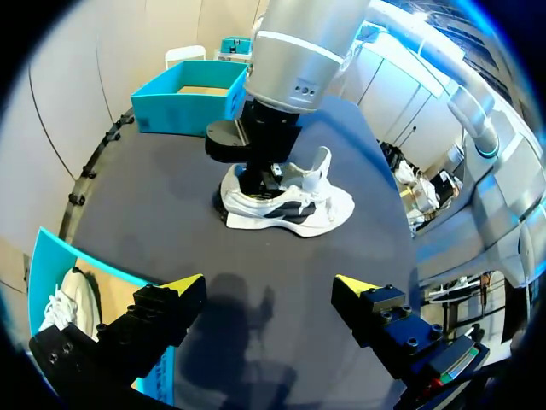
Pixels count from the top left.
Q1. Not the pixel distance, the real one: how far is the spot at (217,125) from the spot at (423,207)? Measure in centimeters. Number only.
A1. 257.4

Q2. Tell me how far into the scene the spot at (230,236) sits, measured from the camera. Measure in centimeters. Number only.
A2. 34.9

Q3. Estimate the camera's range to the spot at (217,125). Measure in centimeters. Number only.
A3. 21.4

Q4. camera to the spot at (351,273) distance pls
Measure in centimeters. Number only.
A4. 36.3

